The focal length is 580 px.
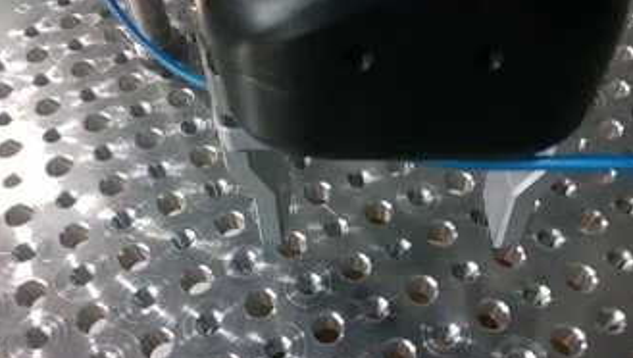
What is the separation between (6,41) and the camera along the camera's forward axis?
0.229 m

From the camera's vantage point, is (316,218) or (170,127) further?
(170,127)

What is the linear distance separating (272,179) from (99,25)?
0.129 m

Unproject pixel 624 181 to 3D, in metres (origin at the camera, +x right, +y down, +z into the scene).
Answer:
(0.097, 0.001, 0.179)

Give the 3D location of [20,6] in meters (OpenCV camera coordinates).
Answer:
(-0.117, -0.068, 0.241)

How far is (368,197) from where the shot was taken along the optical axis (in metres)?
0.180

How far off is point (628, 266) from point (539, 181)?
5.2cm

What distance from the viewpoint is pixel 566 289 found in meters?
0.159

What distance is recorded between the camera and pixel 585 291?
15.8cm

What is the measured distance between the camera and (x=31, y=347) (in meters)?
0.157

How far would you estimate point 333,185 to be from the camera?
18.4cm

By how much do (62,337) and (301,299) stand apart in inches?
2.50

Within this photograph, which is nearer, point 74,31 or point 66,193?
point 66,193

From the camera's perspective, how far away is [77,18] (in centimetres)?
23.7

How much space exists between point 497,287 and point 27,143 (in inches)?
6.14

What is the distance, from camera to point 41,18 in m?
0.237

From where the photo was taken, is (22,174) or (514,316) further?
(22,174)
